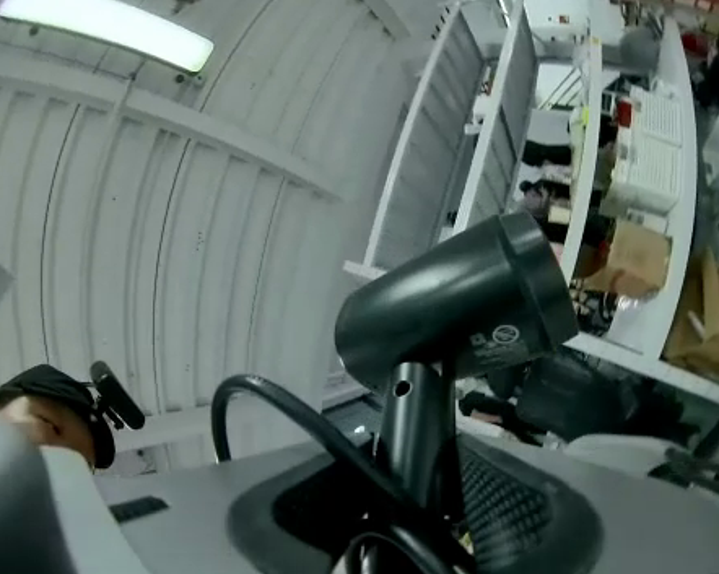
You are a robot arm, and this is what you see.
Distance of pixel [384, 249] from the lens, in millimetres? 1266 mm
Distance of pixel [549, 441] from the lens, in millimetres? 2032 mm
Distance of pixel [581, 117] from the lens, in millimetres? 646 mm
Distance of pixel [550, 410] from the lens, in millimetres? 871 mm
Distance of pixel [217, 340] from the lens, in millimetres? 1763 mm
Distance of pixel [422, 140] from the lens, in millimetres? 1238 mm
